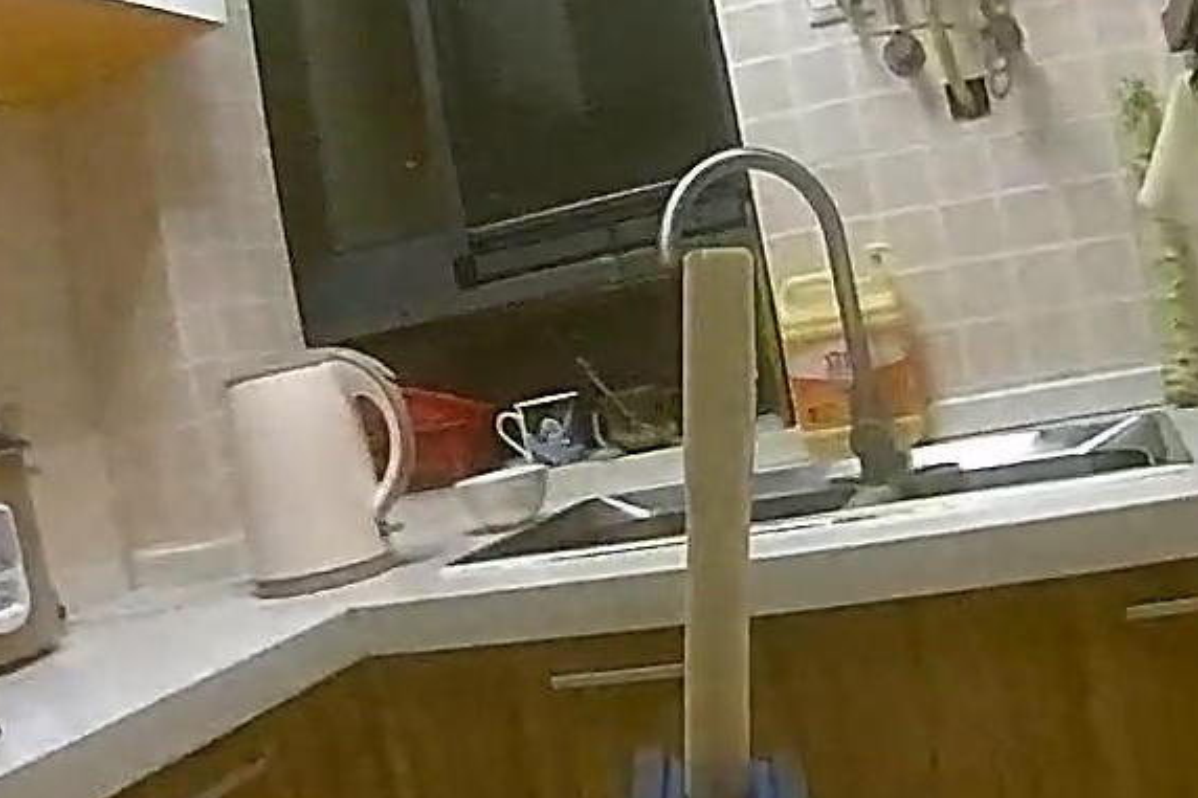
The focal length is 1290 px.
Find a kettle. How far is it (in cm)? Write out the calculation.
Position in the image: (311, 482)
Opposite edges: (235, 481), (409, 456)
Size in the image = √((409 - 235)² + (481 - 456)²) = 176 px
Physical size ≈ 19.1 cm
Distance = focal length · physical size / size in the image = 1290 · 19.1 / 176 = 140.0 cm
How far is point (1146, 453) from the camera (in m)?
1.191
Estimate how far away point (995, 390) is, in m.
1.556
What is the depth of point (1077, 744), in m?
1.017
